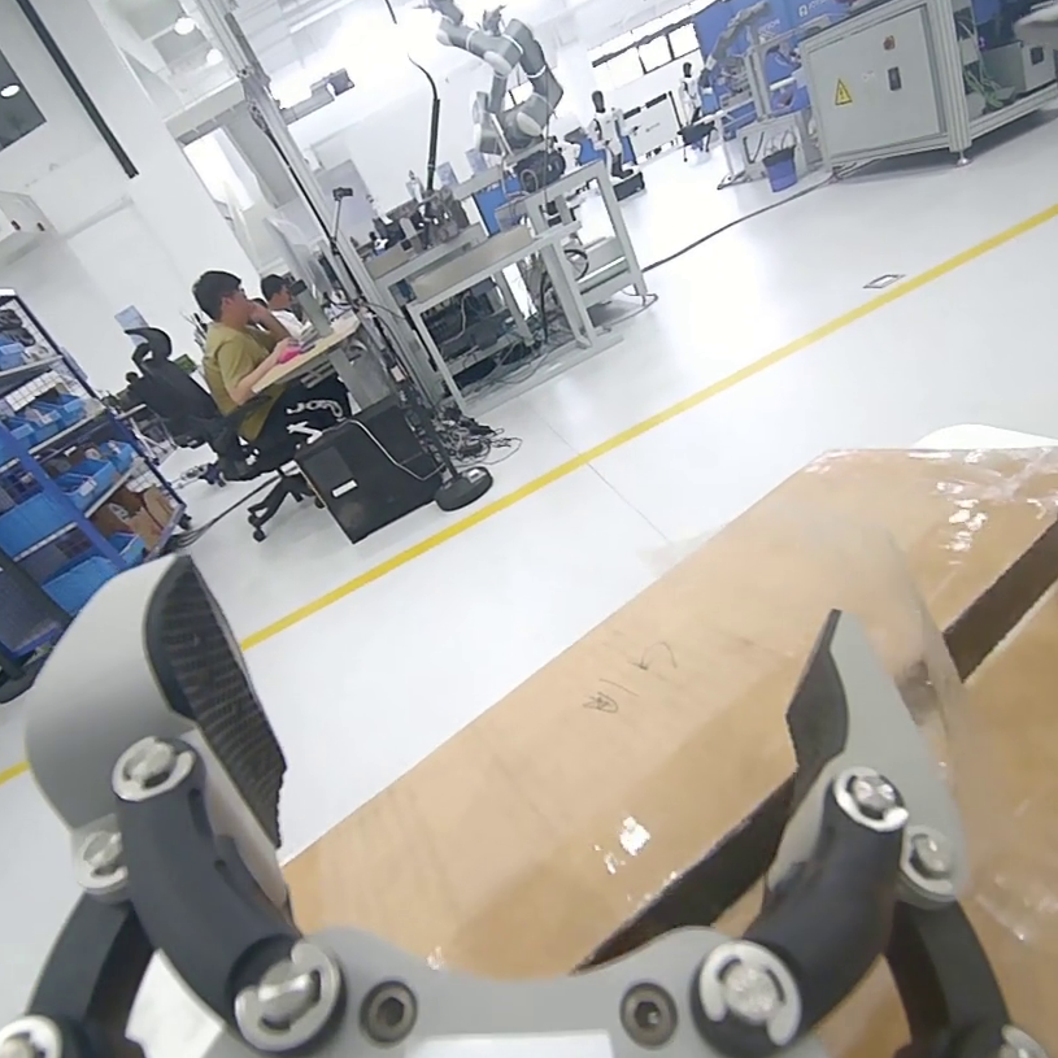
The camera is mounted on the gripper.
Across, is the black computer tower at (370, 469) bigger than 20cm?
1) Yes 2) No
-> 1
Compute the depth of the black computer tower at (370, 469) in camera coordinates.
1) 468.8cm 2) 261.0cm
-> 2
